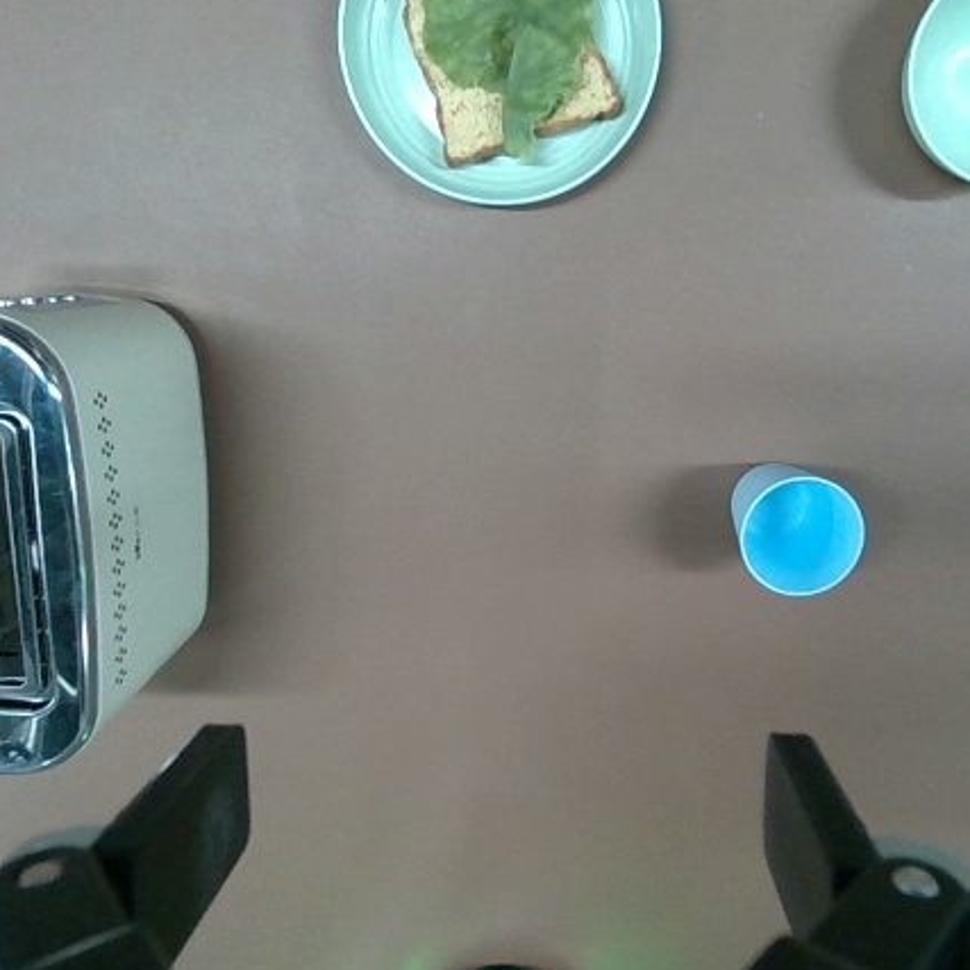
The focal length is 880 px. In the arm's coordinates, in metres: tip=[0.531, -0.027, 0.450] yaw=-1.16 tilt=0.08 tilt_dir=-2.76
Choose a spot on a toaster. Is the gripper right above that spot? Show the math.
Toaster: at (39, 416)
Going straight down, the gripper lands at: (550, 426)
Offset right in the image ≈ -0.250 m
Offset up in the image ≈ 0.036 m
Image right, in the arm's axes = (cos(yaw), sin(yaw)) = (cos(-1.16), sin(-1.16)) = (0.399, -0.917)
Image up, in the arm's axes = (-sin(yaw), cos(yaw)) = (0.917, 0.399)
Move = offset right × image right + offset up × image up = -0.250 × (0.399, -0.917) + 0.036 × (0.917, 0.399) = (-0.067, 0.244) m
New position = tip + move = (0.531, -0.027) + (-0.067, 0.244) = (0.464, 0.217) m
Distance to move = √((-0.067)² + 0.244²) = 0.253 m
Lined up (within 0.02 m)? 0.253 ≥ 0.02, so no
